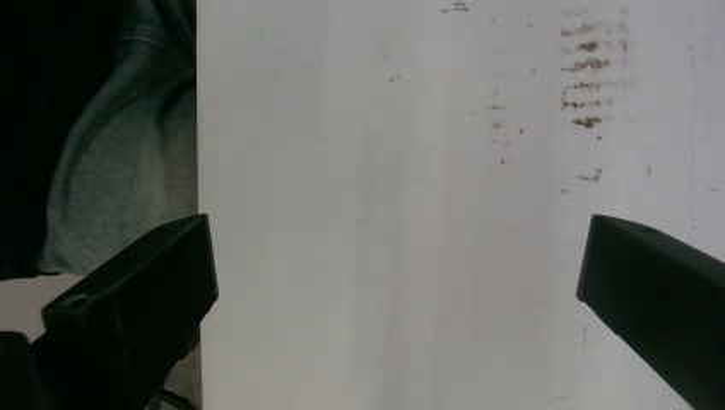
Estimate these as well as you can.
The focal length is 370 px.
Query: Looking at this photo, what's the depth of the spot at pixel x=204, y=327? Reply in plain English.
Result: In camera coordinates, the spot at pixel x=204, y=327 has a depth of 23.1 cm.
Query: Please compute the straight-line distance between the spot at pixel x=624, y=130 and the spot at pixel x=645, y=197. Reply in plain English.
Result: Going straight from the spot at pixel x=624, y=130 to the spot at pixel x=645, y=197 covers 4.2 cm.
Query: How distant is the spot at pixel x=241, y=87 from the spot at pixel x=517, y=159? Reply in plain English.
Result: The spot at pixel x=517, y=159 and the spot at pixel x=241, y=87 sit about 17.4 cm from each other.
